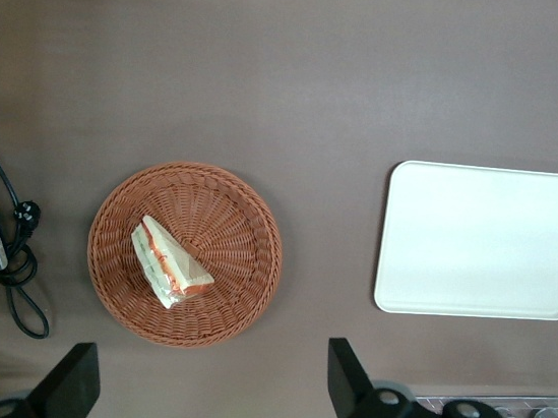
Which is nearer in depth, the triangular cream-bread sandwich @ <169, 263> or the plain cream-beige rectangular plastic tray @ <483, 240>?
The closer one is the triangular cream-bread sandwich.
Which is nearer in depth, the round reddish-brown wicker basket @ <233, 203> or the spot at <552, 333>?
The closer one is the round reddish-brown wicker basket @ <233, 203>.
Looking at this photo, what's the depth of the spot at <188, 314>? Roughly is fine.
65 cm or so.
